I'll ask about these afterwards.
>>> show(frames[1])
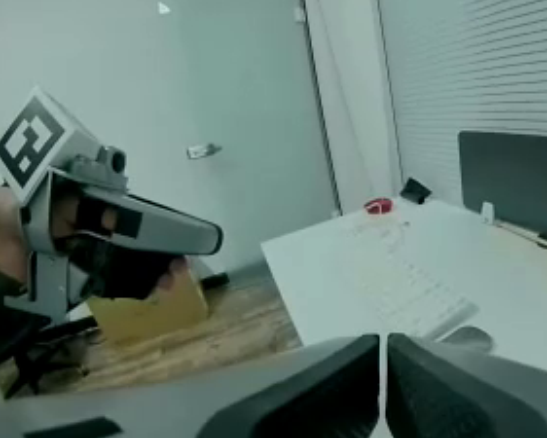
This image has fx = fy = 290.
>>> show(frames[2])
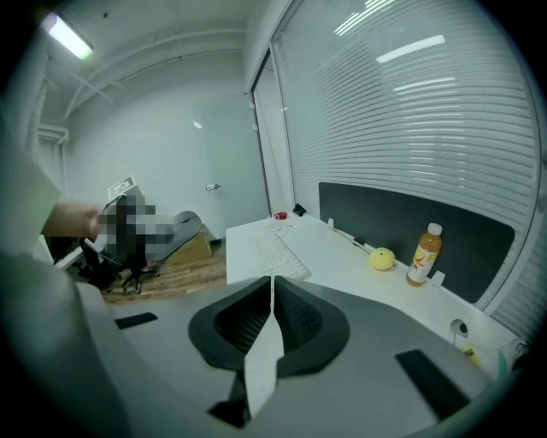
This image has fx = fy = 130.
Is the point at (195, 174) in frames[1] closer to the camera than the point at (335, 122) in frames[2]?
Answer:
no
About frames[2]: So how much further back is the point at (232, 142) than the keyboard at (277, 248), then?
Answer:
1.05 metres
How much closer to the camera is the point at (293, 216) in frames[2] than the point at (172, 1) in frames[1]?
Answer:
0.71 metres
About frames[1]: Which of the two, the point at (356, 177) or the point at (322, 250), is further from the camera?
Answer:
the point at (356, 177)
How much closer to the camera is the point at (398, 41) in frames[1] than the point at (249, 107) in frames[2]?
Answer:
0.68 metres
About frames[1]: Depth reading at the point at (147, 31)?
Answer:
1.65 metres
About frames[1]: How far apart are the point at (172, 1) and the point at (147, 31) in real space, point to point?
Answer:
0.23 metres
